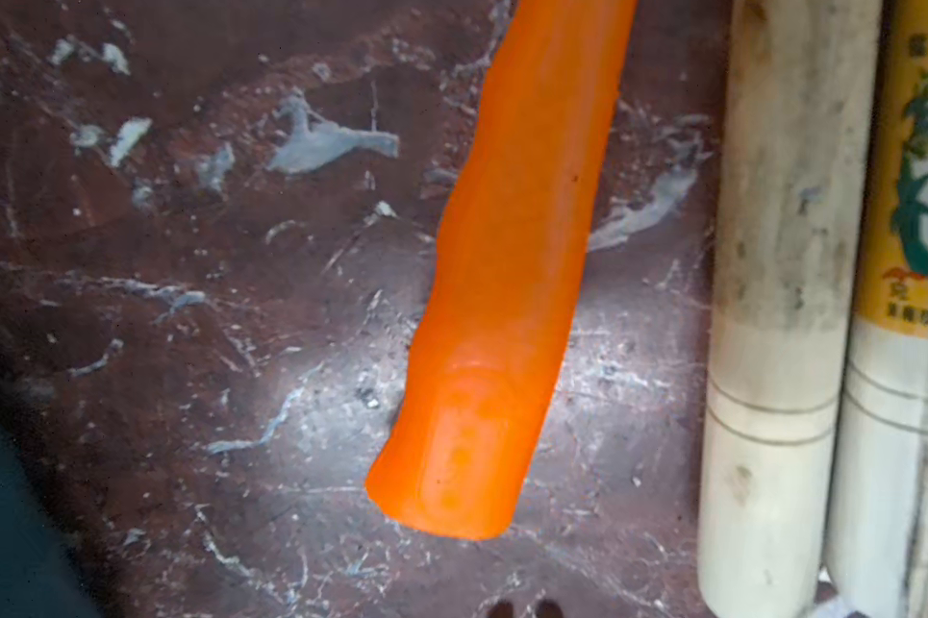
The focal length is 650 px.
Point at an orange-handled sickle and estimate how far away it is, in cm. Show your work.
Position in the image: (489, 345)
Opposite edges: (483, 92), (609, 128)
Span in pixels = sqrt((609 - 483)^2 + (128 - 92)^2) = 131 px
Physical span: about 2.2 cm
Depth = focal length * physical span / span in pixels = 650 * 2.2 / 131 = 10.9 cm
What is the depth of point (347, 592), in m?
0.164
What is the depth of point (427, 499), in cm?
11.4
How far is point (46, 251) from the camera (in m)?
0.136
